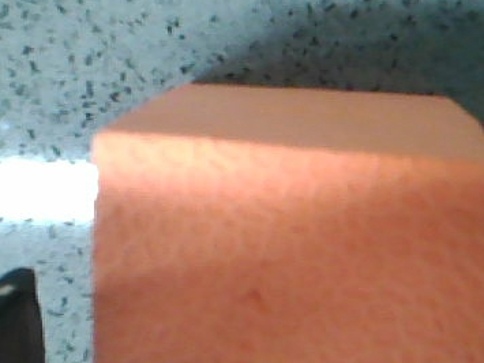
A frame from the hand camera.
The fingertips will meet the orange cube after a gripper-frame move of 0.4 cm right, 2.1 cm up and 1.4 cm back.
